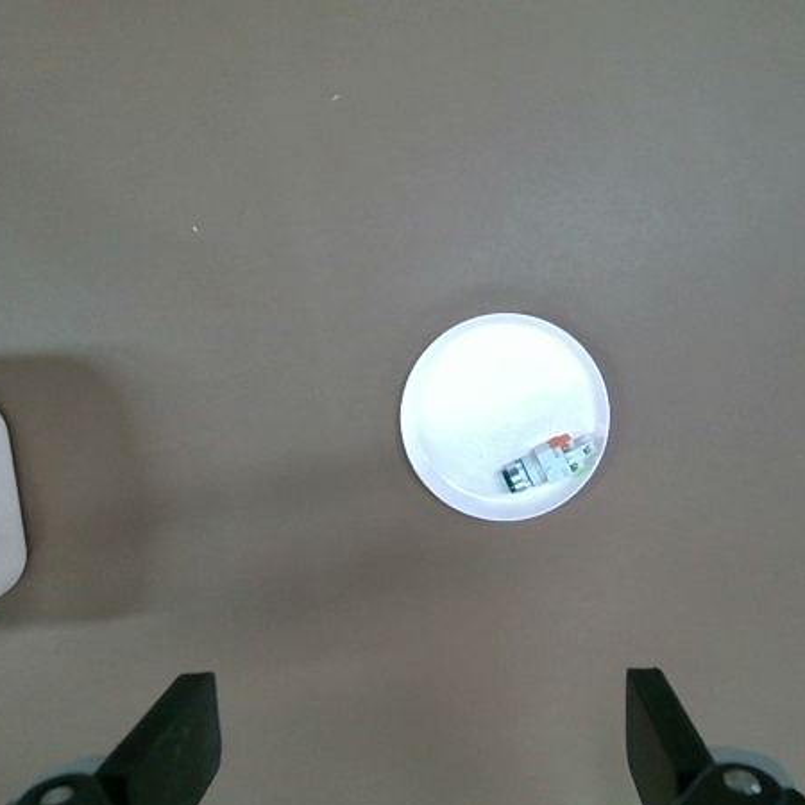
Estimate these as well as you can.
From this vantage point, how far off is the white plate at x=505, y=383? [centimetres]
62.0 cm
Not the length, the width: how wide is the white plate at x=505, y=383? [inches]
7.3 in
